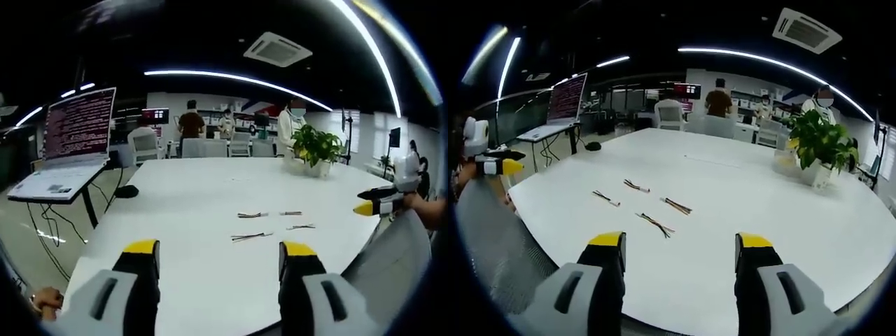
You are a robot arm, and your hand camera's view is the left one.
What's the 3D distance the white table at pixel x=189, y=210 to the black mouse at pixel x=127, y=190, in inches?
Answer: 10 inches
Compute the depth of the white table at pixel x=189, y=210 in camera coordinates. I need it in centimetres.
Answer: 42 centimetres
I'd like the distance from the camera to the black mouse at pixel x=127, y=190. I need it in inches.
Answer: 18 inches
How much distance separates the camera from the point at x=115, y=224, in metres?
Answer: 0.30 metres
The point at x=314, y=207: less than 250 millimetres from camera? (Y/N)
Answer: N
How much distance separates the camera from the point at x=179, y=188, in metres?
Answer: 0.58 metres
